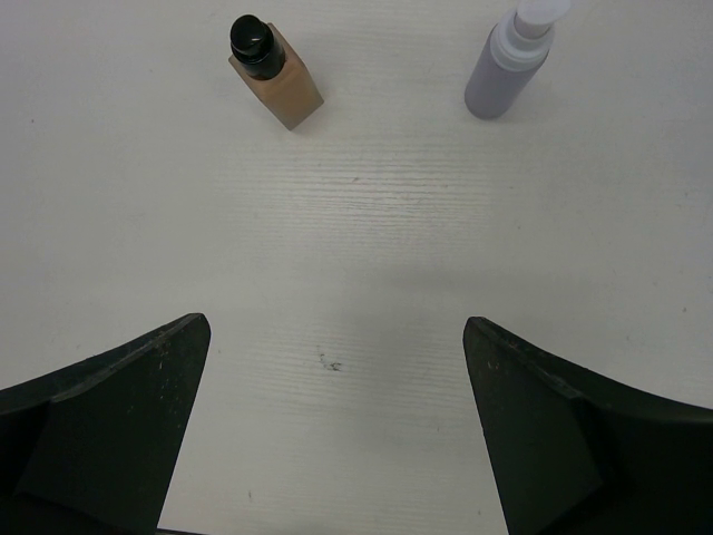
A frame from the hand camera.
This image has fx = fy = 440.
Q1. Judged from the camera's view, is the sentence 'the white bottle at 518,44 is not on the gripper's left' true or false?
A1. true

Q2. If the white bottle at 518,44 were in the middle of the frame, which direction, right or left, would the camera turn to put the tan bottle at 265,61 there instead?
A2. left

